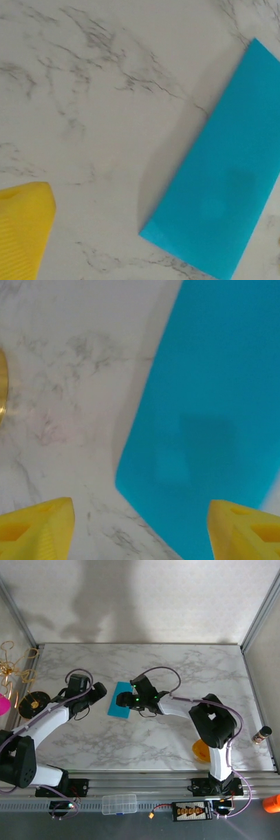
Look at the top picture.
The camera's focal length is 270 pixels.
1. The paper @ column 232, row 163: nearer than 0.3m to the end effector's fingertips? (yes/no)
yes
